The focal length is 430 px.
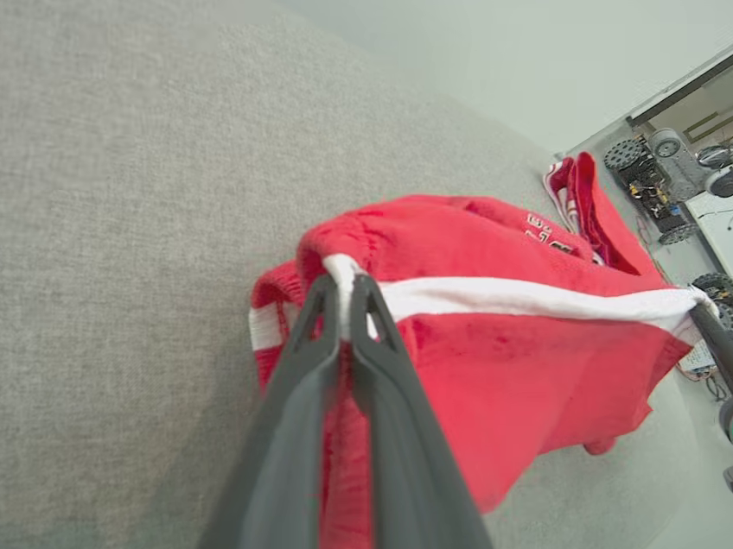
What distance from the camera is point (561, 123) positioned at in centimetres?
105.8

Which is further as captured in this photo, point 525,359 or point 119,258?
point 525,359

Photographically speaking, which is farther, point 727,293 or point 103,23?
point 727,293

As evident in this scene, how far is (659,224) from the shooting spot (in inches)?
100.46

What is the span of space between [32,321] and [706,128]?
16.845 feet

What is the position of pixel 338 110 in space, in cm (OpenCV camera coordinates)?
(-2.0, -11.8, 29.9)

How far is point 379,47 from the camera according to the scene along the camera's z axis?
72.9 centimetres

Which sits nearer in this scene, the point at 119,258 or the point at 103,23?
the point at 119,258

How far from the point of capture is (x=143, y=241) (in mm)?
165

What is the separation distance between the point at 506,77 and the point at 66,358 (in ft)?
3.074

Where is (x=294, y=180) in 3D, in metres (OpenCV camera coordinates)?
(-0.041, -0.053, 0.235)

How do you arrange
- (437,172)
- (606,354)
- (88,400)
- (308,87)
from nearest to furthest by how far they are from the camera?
1. (88,400)
2. (606,354)
3. (308,87)
4. (437,172)

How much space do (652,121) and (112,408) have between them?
4.640 meters

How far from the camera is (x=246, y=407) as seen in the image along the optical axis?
0.168m

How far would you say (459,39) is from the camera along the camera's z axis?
29.81 inches

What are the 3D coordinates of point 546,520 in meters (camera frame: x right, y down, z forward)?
(0.115, 0.157, 0.278)

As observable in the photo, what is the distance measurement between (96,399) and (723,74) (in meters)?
4.823

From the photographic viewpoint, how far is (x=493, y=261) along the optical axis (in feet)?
0.588

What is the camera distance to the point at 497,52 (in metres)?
0.805

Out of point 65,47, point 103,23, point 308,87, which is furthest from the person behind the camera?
point 308,87

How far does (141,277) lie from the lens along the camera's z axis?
0.159 meters

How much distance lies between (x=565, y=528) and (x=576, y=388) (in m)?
0.117

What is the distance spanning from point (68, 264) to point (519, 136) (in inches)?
22.16
